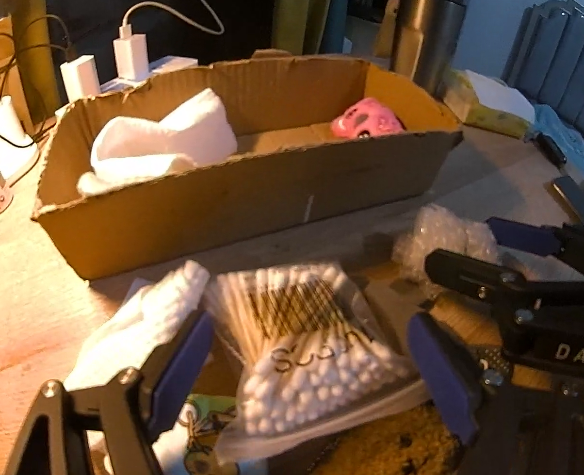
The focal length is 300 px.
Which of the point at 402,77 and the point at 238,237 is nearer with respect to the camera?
the point at 238,237

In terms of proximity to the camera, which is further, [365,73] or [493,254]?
[365,73]

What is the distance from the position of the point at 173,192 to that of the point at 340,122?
17.0 centimetres

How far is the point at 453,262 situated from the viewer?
4.93 inches

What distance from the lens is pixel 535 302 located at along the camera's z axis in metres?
0.080

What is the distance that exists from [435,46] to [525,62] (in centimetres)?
179.3

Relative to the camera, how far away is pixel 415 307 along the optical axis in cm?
15.5

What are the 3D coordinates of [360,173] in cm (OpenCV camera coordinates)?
(3.9, -3.6, 16.3)

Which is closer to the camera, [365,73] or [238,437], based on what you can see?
[238,437]

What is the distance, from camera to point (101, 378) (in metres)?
0.094

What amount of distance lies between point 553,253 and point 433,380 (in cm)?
14.0

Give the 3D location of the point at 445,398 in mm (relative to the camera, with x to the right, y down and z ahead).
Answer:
(45, 48, 70)

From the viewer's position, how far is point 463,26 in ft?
4.235

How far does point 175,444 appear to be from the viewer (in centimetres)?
8.6

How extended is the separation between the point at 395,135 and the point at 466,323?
0.386ft

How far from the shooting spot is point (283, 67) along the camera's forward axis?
0.711 feet

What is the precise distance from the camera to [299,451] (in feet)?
0.353

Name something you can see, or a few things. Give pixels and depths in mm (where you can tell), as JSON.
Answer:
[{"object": "cardboard box", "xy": [231, 197], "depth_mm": 139}, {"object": "white folded cloth", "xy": [149, 313], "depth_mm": 113}, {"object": "brown plush bear", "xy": [382, 473]}, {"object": "pink soft toy", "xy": [365, 119], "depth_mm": 217}, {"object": "cartoon tissue pack", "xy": [208, 473], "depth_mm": 80}]
